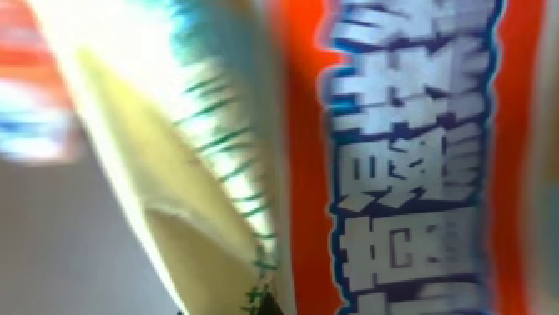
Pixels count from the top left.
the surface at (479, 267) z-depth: 13.0 centimeters
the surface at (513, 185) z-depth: 13.3 centimeters
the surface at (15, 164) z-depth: 20.5 centimeters
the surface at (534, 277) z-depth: 14.1 centimeters
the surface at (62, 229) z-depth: 20.5 centimeters
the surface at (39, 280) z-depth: 21.4 centimeters
